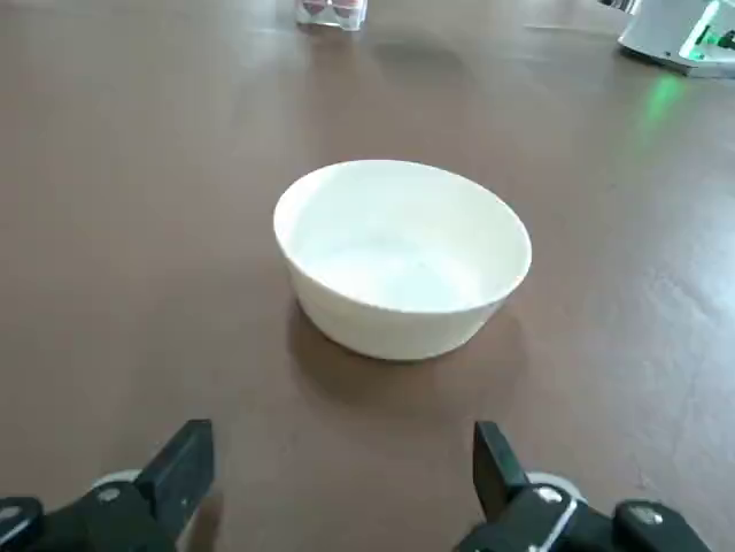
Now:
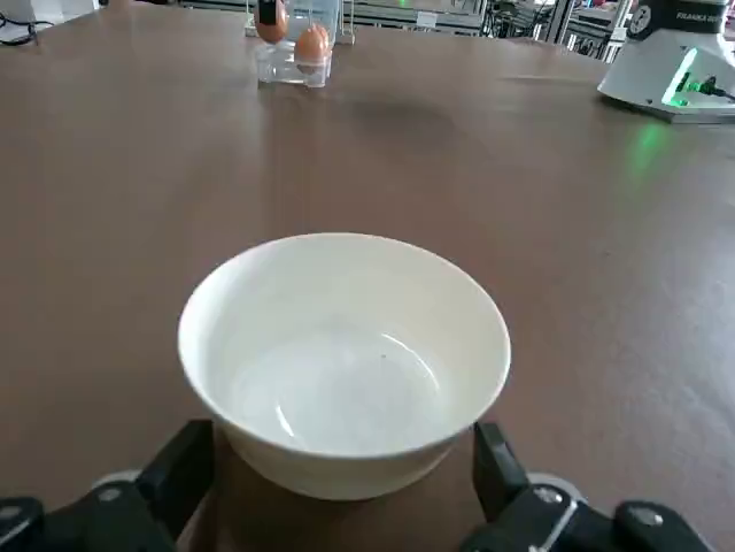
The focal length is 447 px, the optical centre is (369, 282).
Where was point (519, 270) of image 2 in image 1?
[543, 198]
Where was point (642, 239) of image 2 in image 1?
[651, 179]
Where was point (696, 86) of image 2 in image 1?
[714, 40]
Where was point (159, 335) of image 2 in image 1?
[250, 232]
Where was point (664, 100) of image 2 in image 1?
[682, 53]
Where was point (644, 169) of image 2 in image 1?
[657, 119]
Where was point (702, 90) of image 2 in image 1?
[720, 43]
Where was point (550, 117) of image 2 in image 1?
[570, 67]
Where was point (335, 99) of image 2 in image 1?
[365, 40]
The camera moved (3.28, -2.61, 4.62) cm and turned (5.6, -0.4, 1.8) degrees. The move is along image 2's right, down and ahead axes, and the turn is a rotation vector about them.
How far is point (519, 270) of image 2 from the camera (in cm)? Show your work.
Match in image 1: (543, 198)
Lens distortion: small
Without the rotation = (543, 198) rotated by (-5.6, 0.4, -1.8) degrees = (542, 237)
Disparity in y = 237 - 270 = -33 px
Pixels from centre = 237 - 282 = -45 px
Depth = (focal length * move down - pixels from centre * move ahead) / disparity = (447 * (-2.61) - (-45) * 4.62) / (-33) = (-1166.67 - (-207.9)) / (-33) = -958.77 / (-33) = 29.1 cm
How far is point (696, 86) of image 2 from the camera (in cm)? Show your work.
Match in image 1: (714, 40)
Lens distortion: small
Without the rotation = (714, 40) rotated by (-5.6, 0.4, -1.8) degrees = (696, 83)
Disparity in y = 83 - 86 = -3 px, too small to triangulate
Estimated depth: about 70.6 cm
